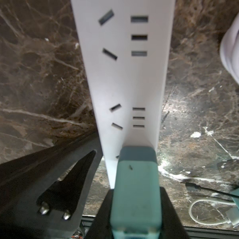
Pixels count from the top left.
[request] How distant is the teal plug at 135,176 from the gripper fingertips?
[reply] 1 inch
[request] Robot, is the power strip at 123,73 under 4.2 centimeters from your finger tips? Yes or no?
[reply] no
